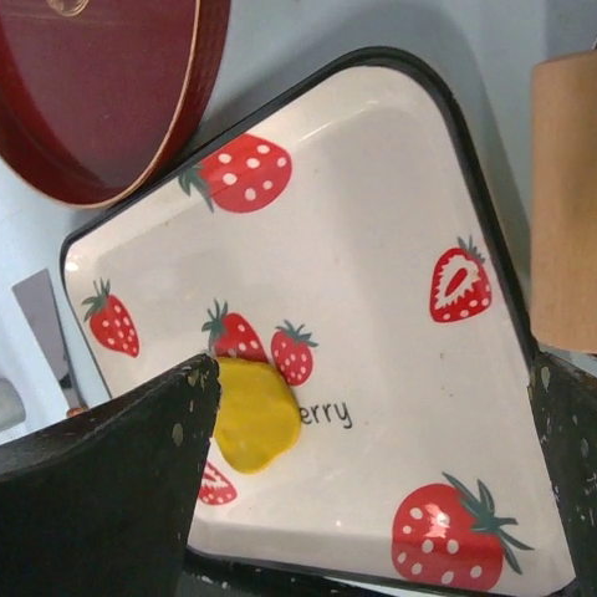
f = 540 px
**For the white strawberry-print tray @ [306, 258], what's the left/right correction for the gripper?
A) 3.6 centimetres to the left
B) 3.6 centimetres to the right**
A)

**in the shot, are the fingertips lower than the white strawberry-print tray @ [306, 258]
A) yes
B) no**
A)

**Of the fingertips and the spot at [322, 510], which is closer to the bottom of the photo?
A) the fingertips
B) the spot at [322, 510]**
B)

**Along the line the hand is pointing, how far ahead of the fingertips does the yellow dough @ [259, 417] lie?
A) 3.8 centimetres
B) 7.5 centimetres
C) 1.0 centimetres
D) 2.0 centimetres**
B)

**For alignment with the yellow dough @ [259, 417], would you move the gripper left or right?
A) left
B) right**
A)

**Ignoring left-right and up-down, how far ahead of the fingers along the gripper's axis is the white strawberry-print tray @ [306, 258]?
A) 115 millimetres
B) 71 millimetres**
A)

